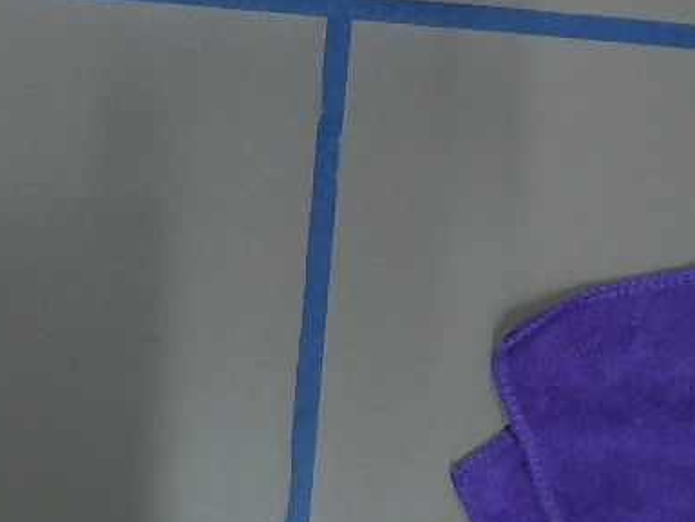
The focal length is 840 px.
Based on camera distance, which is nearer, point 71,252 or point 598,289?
point 71,252

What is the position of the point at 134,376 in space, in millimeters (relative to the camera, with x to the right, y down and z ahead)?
(-84, 45, 326)

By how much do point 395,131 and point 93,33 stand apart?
125mm

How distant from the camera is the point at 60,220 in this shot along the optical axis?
32.0 cm

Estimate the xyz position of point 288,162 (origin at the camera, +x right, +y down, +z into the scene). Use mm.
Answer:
(-23, -39, 329)

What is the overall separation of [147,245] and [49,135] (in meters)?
0.06

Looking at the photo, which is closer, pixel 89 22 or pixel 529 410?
pixel 89 22

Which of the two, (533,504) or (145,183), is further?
(533,504)

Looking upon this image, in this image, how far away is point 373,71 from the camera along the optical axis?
33.1 cm

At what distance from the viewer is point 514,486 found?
1.123ft

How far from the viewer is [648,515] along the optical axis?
35.0cm

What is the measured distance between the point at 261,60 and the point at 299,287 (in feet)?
0.30

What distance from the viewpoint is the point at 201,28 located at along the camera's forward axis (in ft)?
1.06

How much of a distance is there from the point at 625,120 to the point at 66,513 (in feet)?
0.89

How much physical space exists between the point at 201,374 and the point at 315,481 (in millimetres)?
62

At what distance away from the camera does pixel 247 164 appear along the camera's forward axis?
1.073 feet

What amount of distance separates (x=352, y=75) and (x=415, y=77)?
25 mm

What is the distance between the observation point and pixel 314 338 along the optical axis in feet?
1.09

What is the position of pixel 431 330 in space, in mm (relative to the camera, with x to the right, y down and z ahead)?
(33, 28, 338)

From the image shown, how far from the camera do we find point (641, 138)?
344 mm

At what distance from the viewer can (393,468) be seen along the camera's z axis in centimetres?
33.9
